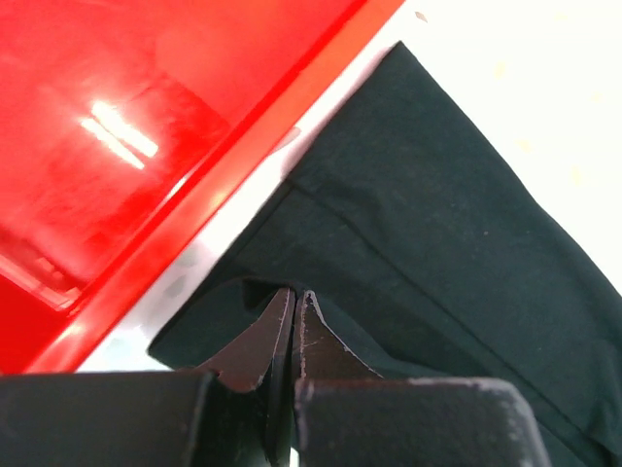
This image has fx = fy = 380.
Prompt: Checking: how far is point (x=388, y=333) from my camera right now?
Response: ~0.256 m

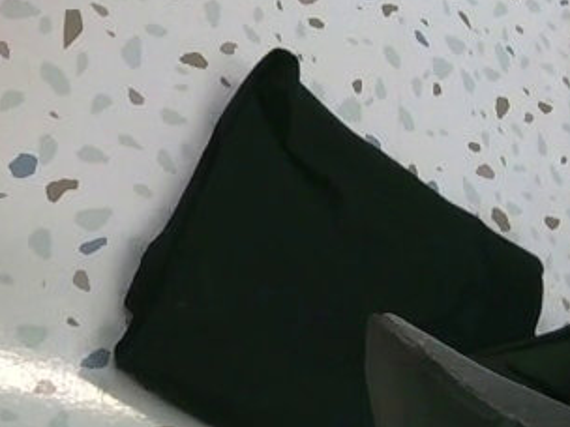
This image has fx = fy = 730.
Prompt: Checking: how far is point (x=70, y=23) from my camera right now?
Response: ~0.395 m

